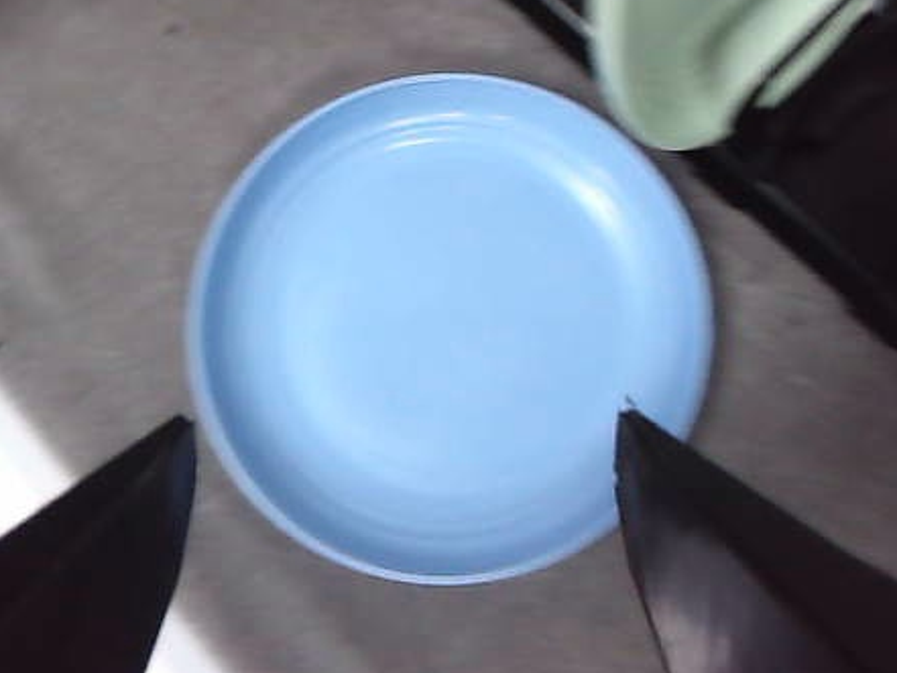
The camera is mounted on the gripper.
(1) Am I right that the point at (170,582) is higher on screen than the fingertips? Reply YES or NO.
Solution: NO.
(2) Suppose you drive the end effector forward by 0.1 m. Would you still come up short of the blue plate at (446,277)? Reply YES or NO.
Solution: YES.
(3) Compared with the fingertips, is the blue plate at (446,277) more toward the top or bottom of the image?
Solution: Top.
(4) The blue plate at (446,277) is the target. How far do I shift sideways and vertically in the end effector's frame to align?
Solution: Right 1.9 cm, down 8.6 cm.
